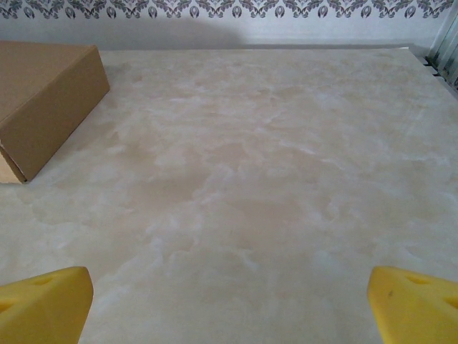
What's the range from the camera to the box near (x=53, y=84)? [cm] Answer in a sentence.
The range from the camera to the box is 25.0 cm.
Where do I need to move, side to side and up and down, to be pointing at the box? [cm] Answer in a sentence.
The in-plane displacement between the gripper axis and the box amounts to 15.8 cm left and 3.7 cm up.
